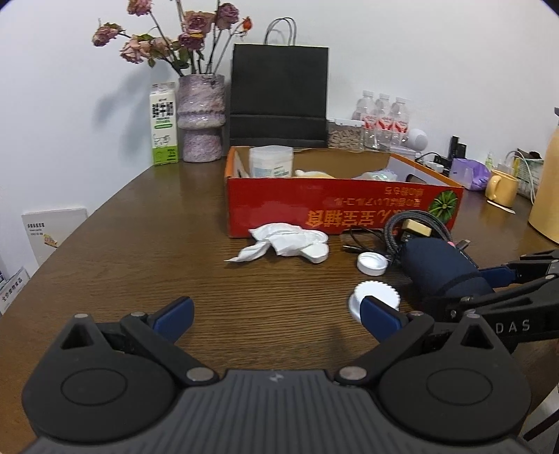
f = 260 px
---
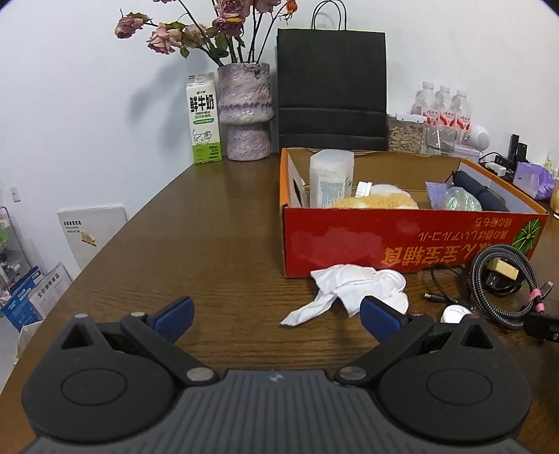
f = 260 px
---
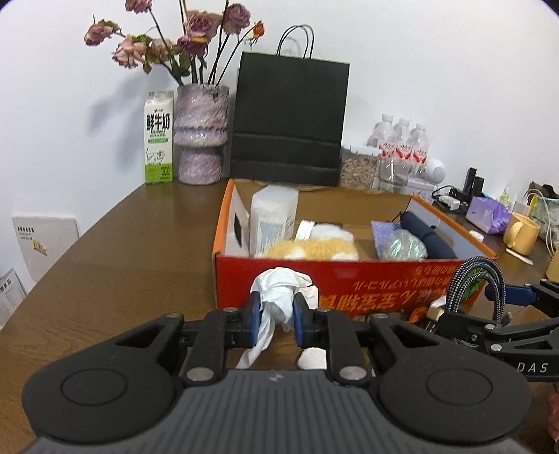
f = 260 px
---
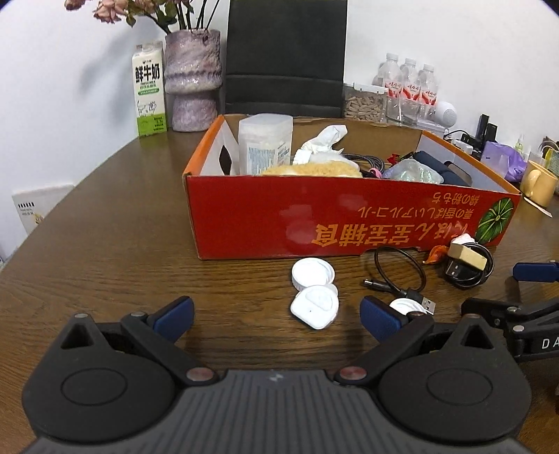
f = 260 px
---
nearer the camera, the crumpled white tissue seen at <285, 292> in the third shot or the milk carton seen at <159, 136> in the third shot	crumpled white tissue
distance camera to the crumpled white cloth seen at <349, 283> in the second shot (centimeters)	18.9
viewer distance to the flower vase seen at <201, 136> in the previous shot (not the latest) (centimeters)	53.8
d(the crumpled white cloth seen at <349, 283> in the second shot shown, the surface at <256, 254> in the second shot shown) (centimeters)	11.4
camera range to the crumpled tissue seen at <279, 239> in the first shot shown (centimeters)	24.9
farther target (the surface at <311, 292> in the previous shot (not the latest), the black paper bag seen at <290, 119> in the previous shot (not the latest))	black paper bag seen at <290, 119> in the previous shot (not the latest)
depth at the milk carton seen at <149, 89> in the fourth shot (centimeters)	47.9
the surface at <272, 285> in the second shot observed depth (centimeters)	23.1
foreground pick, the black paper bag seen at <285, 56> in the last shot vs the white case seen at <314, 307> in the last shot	white case
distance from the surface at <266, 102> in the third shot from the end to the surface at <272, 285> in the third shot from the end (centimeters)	47.6
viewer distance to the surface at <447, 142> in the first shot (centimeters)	80.6
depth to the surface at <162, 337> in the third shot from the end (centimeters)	7.6
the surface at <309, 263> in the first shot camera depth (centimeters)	25.7
